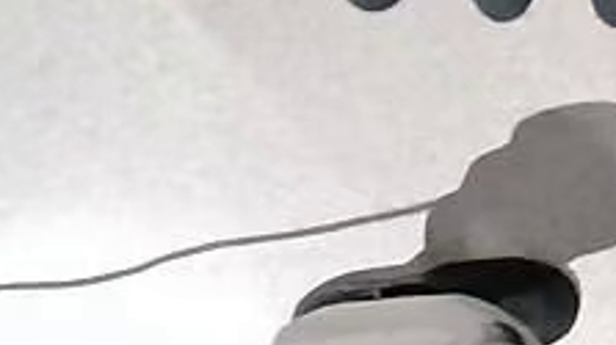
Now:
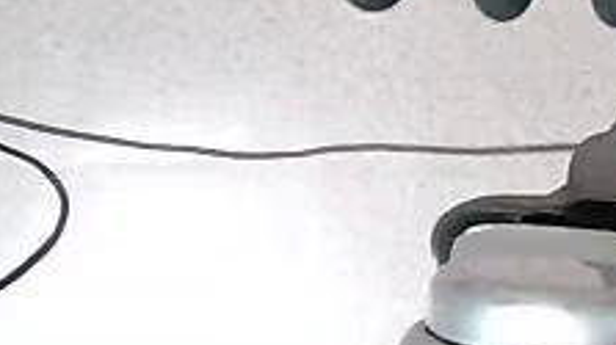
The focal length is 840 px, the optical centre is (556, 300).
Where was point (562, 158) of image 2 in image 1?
[414, 225]
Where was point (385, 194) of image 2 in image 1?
[233, 292]
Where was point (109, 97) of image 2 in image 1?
out of view
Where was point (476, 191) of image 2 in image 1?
[331, 272]
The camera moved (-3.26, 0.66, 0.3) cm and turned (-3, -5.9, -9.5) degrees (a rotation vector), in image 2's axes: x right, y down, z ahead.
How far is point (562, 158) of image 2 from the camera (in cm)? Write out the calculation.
In image 1: (414, 225)
Lens distortion: small
With the camera's turn undone = (414, 225) rotated by (3, 5.9, 9.5) degrees = (519, 166)
Disparity in x = 519 - 562 = -43 px
Pixels from centre = 519 - 556 = -37 px
Depth = (focal length × move right - pixels from centre × move ahead) / disparity = (840 × (-3.26) - (-37) × 0.3) / (-43) = (-2738.4 - (-11.1)) / (-43) = -2727.3 / (-43) = 63.4 cm
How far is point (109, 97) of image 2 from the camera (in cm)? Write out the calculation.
In image 1: out of view, so can't triangulate
Depth ≈ 59.2 cm
